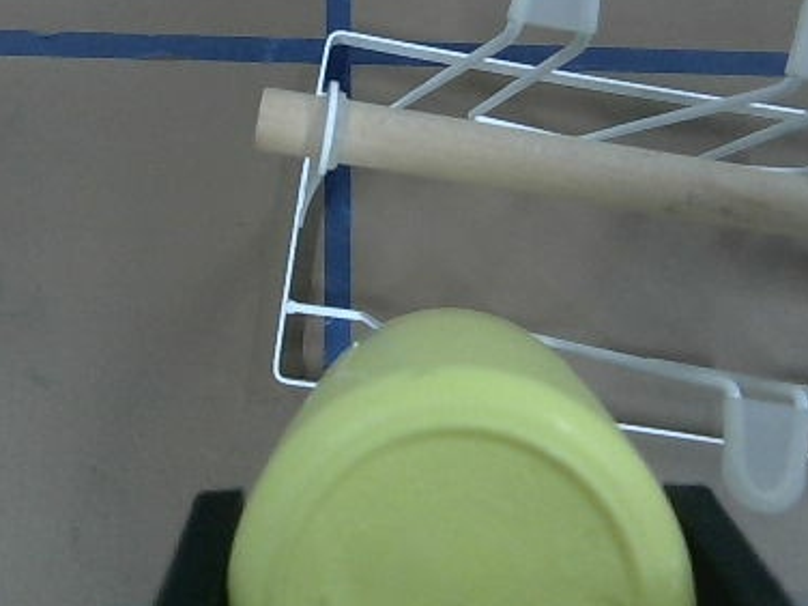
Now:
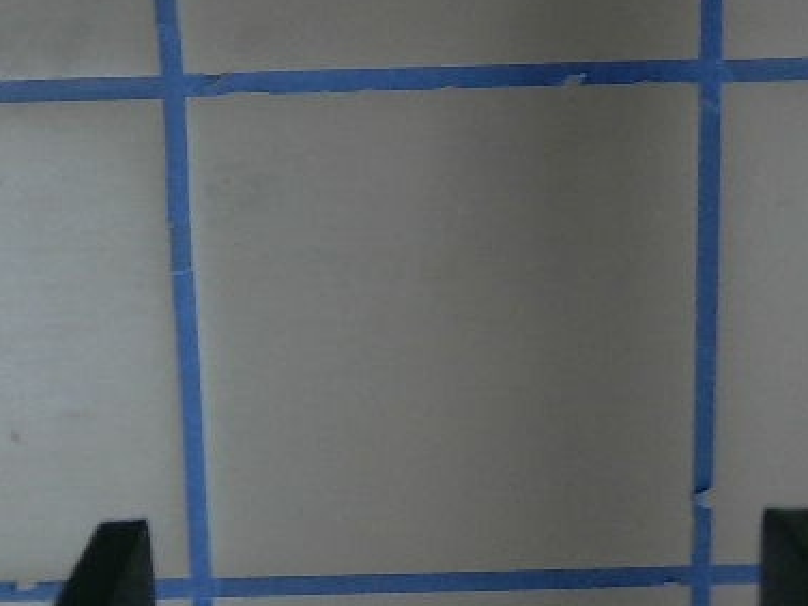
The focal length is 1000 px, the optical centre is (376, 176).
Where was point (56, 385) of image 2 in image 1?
out of view
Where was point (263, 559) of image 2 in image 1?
out of view
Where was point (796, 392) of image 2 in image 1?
out of view
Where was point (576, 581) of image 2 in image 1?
out of view
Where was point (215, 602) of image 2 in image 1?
out of view
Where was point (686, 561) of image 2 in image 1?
out of view
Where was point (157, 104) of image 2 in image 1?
out of view
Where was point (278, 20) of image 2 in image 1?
out of view
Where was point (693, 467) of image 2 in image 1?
out of view
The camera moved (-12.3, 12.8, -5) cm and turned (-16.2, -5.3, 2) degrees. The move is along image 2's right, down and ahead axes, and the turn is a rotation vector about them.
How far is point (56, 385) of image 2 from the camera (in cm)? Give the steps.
Same point in image 1: out of view, so can't triangulate
Depth: about 46.4 cm
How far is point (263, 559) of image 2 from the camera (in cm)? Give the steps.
Same point in image 1: out of view, so can't triangulate
Depth: about 47.5 cm
